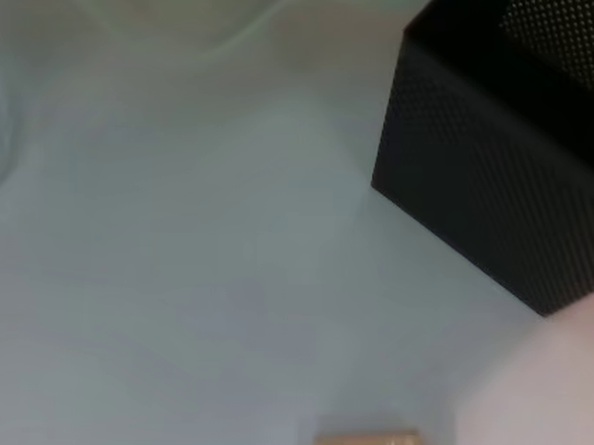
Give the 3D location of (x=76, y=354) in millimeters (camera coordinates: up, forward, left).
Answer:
(-42, 273, 70)

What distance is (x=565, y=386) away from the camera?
0.876ft

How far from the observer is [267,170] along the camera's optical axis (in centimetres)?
28.7

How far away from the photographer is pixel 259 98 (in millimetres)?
294

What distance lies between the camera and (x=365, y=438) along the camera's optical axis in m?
0.25

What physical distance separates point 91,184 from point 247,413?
9.3 cm

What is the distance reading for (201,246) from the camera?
28.1 centimetres

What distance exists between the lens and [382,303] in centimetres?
27.5

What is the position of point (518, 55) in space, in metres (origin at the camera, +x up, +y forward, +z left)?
(0.057, 0.288, -0.075)

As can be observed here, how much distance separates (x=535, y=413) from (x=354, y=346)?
5.9 cm

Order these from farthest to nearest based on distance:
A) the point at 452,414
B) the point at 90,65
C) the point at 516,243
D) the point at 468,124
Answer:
the point at 90,65 → the point at 452,414 → the point at 516,243 → the point at 468,124

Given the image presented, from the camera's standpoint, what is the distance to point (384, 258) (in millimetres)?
279

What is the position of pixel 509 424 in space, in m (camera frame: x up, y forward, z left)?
(-0.062, 0.265, -0.065)

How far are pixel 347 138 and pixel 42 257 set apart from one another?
0.11m

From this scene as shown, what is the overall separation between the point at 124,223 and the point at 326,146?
0.07 meters

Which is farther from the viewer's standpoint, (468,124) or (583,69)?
(583,69)

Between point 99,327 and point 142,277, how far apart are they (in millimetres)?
21

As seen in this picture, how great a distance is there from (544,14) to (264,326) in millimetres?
131

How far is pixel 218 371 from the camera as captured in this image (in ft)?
0.89

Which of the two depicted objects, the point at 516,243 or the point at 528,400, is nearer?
the point at 516,243

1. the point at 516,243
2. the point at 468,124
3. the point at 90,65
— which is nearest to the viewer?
the point at 468,124

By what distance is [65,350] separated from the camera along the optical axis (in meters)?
0.27

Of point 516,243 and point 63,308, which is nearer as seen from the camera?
point 516,243
